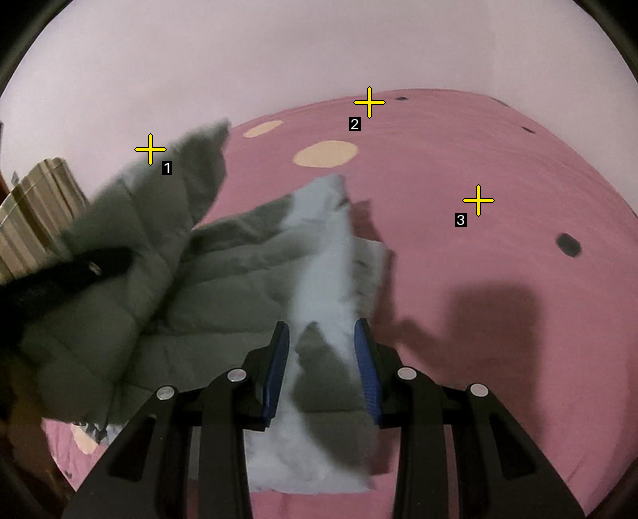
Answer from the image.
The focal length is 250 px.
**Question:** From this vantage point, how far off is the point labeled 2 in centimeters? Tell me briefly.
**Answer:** Depth: 54.6 cm.

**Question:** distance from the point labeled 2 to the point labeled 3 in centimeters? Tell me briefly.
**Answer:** Just about 47.7 cm.

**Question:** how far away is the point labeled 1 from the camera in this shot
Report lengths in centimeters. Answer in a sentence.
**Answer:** It's roughly 69.5 cm from the lens.

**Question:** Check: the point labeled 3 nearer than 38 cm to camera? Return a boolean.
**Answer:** true

